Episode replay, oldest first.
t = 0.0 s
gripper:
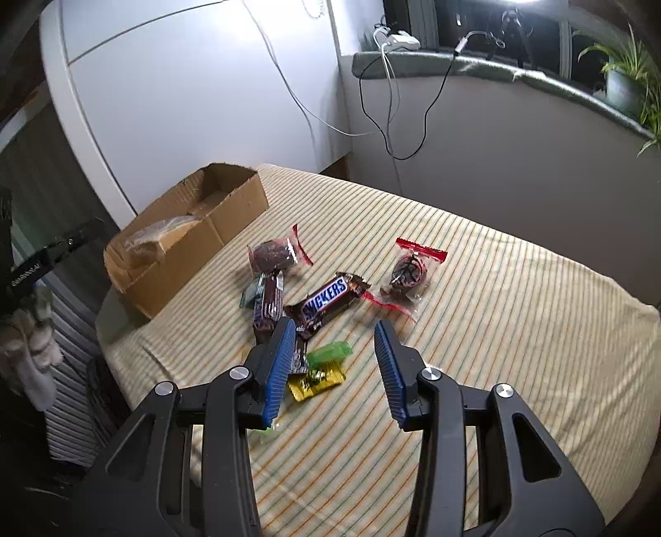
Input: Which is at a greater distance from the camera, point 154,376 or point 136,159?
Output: Point 136,159
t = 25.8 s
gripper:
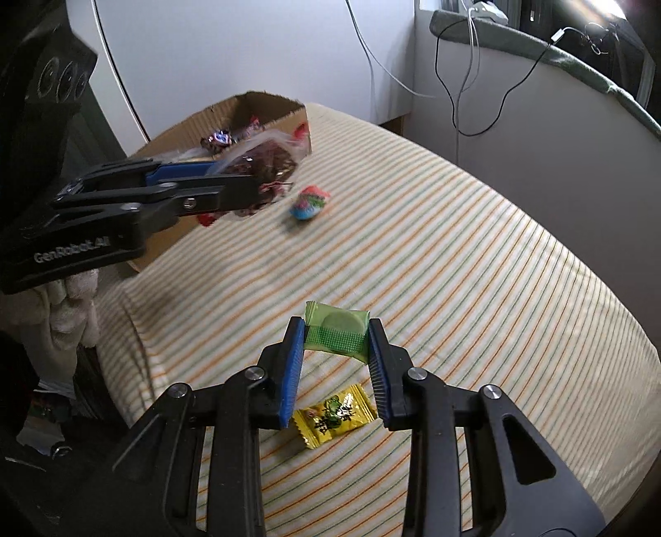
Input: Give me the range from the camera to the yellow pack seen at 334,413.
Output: 12.8 cm
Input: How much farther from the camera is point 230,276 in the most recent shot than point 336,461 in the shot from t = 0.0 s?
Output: 5.1 cm
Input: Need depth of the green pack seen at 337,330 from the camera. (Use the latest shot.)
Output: 11.2 cm
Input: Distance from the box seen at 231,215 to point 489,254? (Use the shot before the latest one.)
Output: 33.0 cm
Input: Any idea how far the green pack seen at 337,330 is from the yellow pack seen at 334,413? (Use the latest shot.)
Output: 5.9 cm
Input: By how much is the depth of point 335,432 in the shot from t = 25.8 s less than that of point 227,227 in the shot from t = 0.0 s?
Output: 20.1 cm
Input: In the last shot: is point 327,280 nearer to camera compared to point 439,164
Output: Yes
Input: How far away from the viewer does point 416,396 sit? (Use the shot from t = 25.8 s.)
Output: 6.9 cm
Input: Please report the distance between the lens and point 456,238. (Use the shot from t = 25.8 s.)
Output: 20.1 cm
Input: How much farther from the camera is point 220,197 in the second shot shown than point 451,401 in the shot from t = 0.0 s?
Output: 4.9 cm
